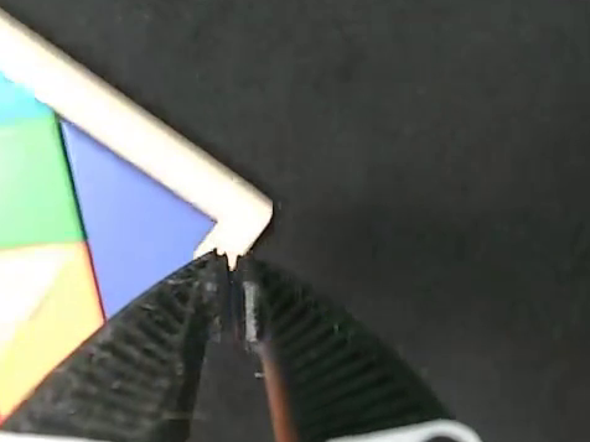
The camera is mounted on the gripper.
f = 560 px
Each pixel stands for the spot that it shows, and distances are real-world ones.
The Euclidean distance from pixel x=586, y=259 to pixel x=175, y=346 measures 128mm.
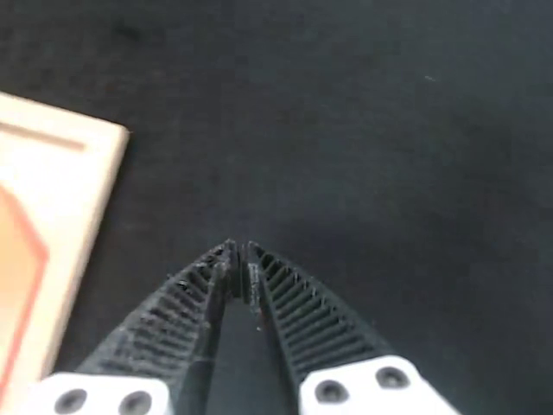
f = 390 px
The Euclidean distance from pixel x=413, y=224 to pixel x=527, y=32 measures 115mm.
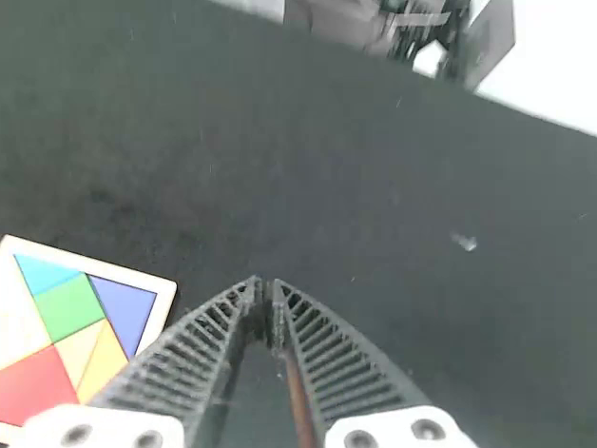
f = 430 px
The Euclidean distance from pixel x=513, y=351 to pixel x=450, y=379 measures 62mm.
